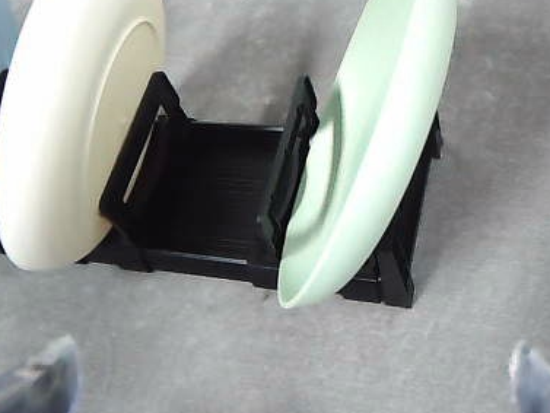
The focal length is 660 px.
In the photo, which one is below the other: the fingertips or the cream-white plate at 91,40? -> The fingertips.
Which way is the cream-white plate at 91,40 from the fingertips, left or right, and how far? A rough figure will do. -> Left by 10 cm.
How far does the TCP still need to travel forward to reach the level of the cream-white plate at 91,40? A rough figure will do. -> Approx. 21 cm.
